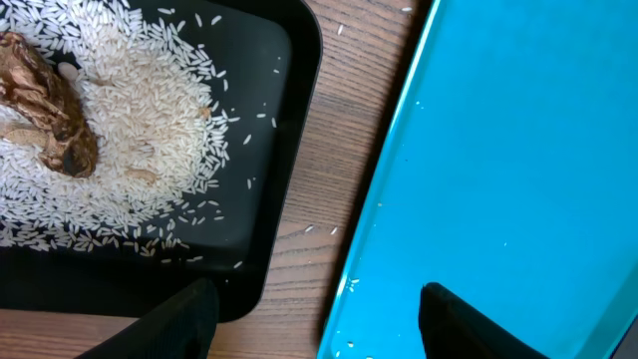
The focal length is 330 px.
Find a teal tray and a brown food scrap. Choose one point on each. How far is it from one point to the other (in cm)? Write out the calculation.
Teal tray: at (499, 179), depth ≈ 24.2 cm
Brown food scrap: at (50, 114), depth ≈ 15.4 cm
Gap across the image ≈ 26.7 cm
Depth gap = 24.2 - 15.4 = 8.8 cm
Distance = sqrt(gap across the image^2 + depth gap^2) = sqrt(26.7^2 + 8.8^2) = 28.1 cm
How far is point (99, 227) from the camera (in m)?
0.200
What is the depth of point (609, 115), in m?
0.239
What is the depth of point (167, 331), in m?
0.066
